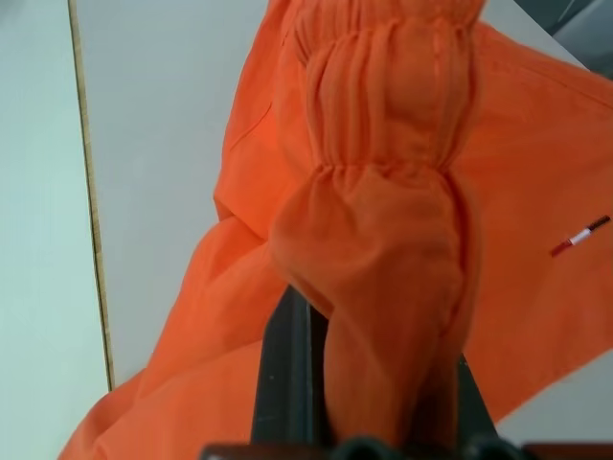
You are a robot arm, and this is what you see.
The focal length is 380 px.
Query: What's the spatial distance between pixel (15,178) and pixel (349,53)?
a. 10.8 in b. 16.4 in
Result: b. 16.4 in
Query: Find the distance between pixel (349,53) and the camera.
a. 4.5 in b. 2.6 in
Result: b. 2.6 in
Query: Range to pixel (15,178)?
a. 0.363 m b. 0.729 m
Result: a. 0.363 m
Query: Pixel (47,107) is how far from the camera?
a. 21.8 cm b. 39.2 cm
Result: b. 39.2 cm
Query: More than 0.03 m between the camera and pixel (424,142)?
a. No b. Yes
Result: b. Yes
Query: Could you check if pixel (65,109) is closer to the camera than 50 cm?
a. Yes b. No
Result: a. Yes
